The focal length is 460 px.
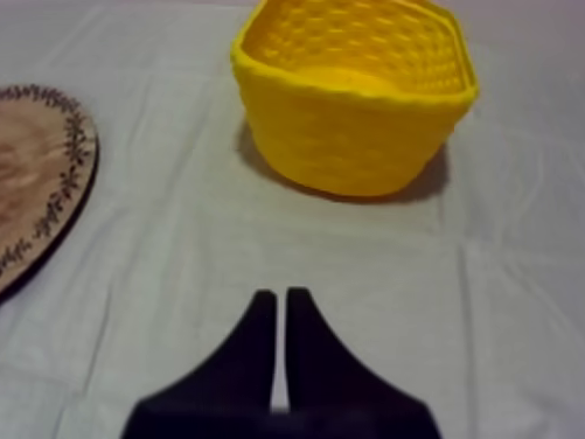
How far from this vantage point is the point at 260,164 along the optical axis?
1.238 ft

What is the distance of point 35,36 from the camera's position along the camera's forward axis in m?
0.522

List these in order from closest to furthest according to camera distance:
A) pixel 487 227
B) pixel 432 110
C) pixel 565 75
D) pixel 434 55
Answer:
pixel 432 110, pixel 487 227, pixel 434 55, pixel 565 75

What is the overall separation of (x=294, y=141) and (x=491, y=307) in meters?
0.184

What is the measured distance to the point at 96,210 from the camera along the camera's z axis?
0.332 metres

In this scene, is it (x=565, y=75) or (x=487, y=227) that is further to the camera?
(x=565, y=75)

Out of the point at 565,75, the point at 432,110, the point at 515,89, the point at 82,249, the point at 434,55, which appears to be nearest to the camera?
the point at 432,110

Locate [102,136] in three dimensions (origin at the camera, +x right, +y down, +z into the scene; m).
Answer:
(-0.176, -0.077, 0.389)

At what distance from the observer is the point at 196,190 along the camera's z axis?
35.2cm

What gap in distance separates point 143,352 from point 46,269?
4.02 inches

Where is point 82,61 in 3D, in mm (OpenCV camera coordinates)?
(-251, -189, 477)

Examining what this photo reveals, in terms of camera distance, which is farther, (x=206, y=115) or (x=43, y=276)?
(x=206, y=115)

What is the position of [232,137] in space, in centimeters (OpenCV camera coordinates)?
(-5.3, -7.3, 39.8)

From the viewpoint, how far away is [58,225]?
1.003 ft

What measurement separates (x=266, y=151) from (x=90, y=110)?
203 millimetres

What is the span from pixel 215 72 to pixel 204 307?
281mm

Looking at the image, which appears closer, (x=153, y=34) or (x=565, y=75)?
(x=153, y=34)

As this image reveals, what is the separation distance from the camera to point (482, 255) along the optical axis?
331 mm

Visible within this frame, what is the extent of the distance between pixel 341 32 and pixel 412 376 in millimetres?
349

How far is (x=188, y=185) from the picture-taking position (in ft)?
1.170

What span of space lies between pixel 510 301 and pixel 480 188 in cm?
11.7

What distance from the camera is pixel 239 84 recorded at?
0.307 metres

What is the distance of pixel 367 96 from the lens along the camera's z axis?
0.884 feet
